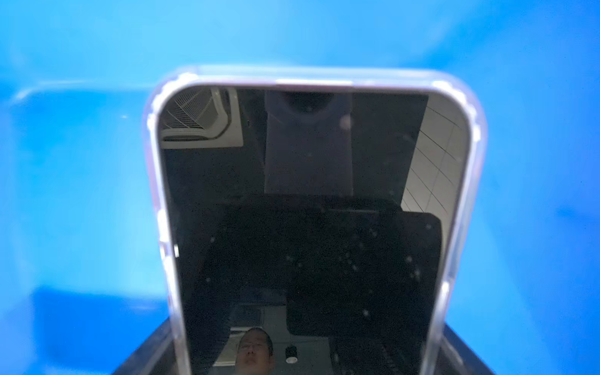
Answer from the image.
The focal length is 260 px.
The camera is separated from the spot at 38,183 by 0.217 m.
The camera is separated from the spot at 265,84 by 0.062 m.
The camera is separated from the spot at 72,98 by 0.201 m.
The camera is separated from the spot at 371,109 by 0.062 m.
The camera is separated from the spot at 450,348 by 0.067 m.
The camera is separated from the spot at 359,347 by 0.080 m.
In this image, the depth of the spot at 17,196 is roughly 0.220 m.
